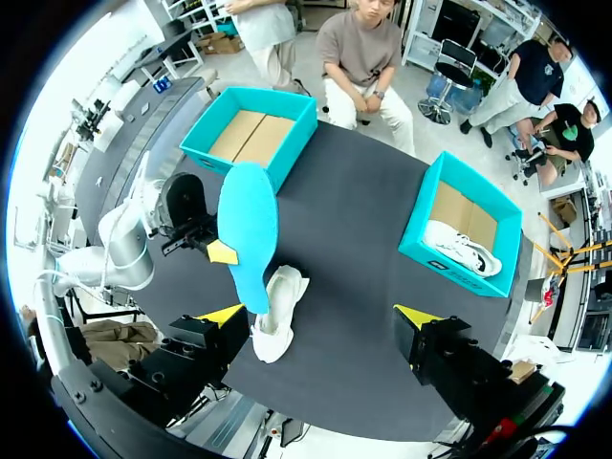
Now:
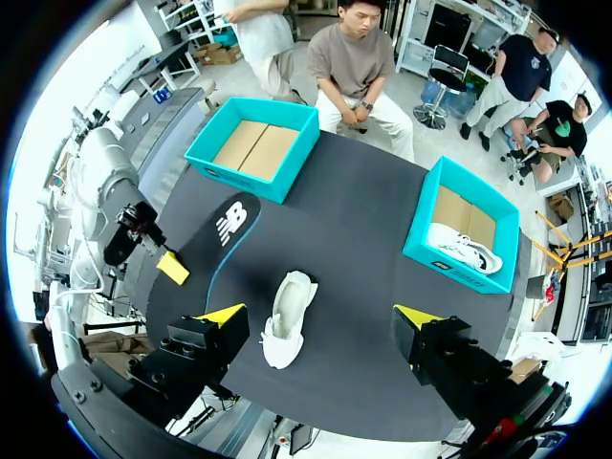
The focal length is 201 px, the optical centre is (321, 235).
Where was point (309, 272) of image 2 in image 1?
[301, 266]
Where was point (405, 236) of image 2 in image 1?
[402, 233]
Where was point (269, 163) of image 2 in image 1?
[264, 154]
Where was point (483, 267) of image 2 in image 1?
[481, 269]
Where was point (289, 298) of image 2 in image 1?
[278, 293]
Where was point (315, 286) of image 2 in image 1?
[306, 281]
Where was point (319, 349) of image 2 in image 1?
[313, 345]
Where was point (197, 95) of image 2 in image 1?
[197, 84]
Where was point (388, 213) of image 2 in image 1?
[385, 208]
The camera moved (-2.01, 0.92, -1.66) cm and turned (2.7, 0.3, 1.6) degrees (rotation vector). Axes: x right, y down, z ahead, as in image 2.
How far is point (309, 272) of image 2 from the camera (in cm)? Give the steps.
Match in image 1: (301, 266)
Lens distortion: small
Without the rotation = (301, 266) rotated by (-2.7, -0.3, -1.6) degrees = (301, 276)
Shift in x = 301 - 309 = -8 px, too small to triangulate
Estimated depth: about 56.7 cm
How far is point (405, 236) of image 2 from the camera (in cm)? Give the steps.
Match in image 1: (402, 233)
Lens distortion: too large to triangulate
Estimated depth: about 57.9 cm
